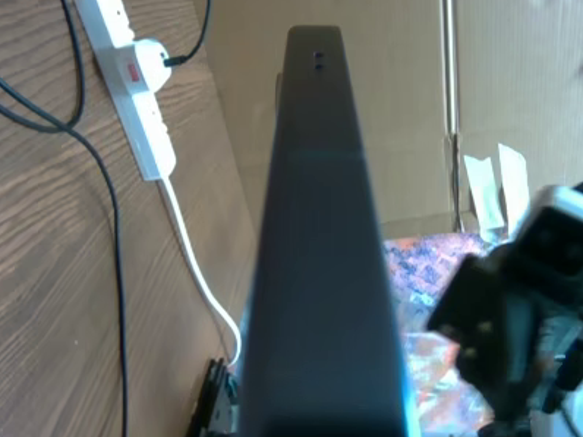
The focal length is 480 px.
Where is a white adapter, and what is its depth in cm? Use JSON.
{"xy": [135, 72], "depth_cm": 48.1}
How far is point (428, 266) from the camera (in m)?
1.11
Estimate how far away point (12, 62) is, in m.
0.37
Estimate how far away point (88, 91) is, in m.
0.47
